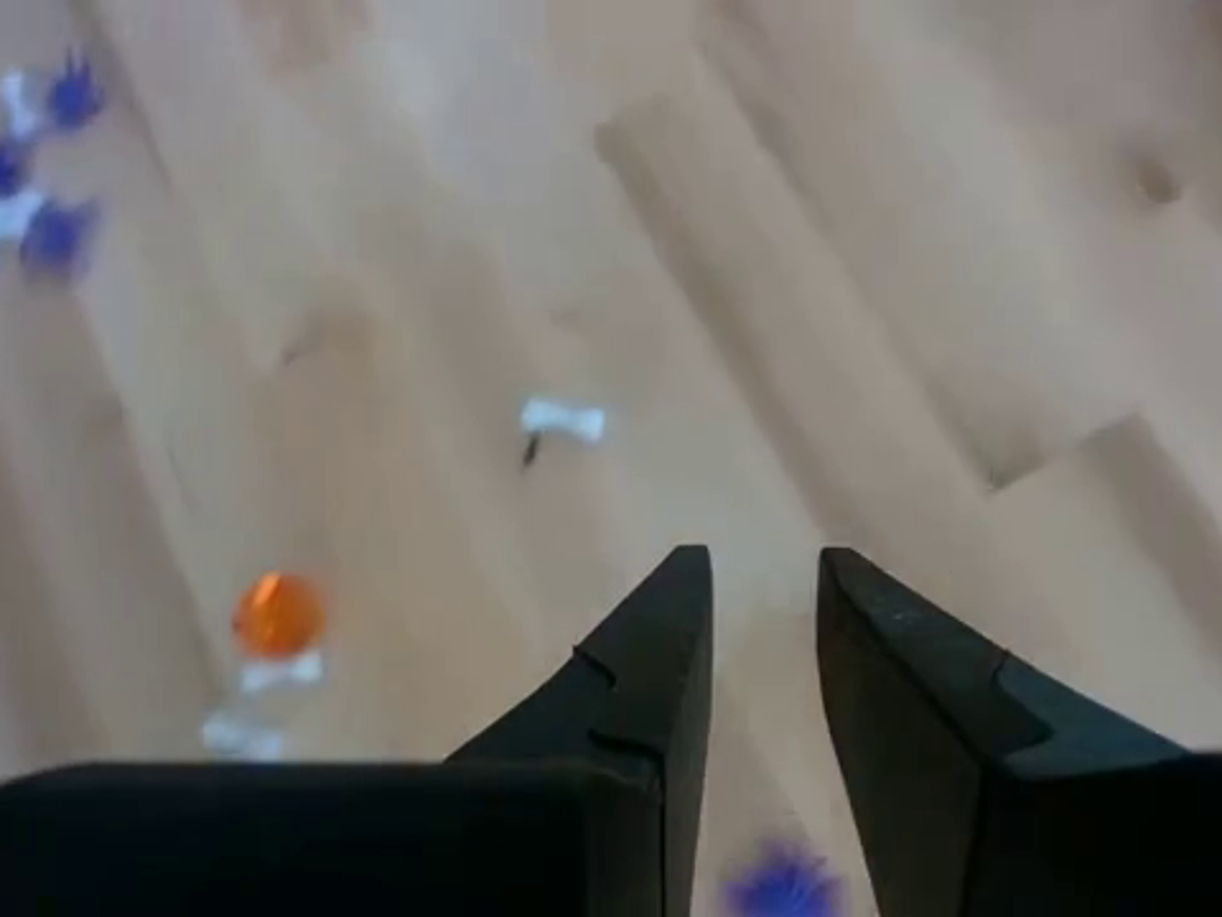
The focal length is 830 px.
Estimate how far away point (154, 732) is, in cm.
24.8
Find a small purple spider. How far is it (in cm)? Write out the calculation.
Position in the image: (77, 100)
Endpoints: (56, 125), (92, 72)
Size in pixels = √((92 - 56)² + (125 - 72)²) = 64 px
Physical size ≈ 2.3 cm
Distance = focal length · physical size / size in pixels = 830 · 2.3 / 64 = 29.8 cm
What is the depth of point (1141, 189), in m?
0.225
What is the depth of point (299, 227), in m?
0.268
